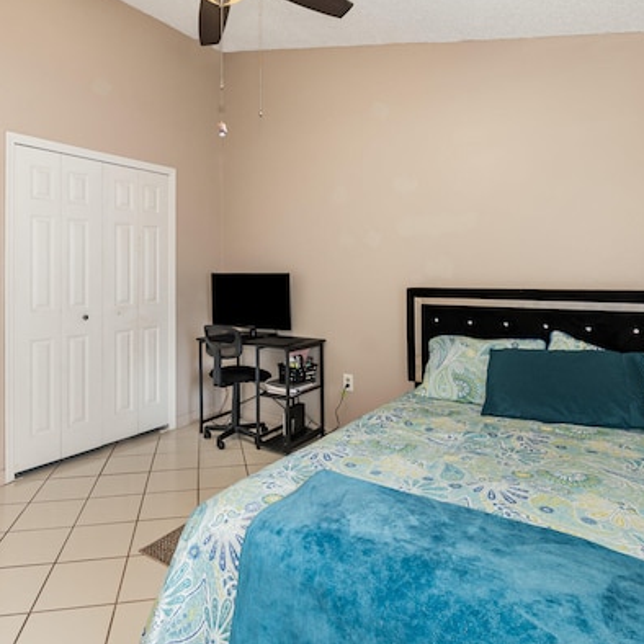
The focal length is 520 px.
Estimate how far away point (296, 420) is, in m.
3.831
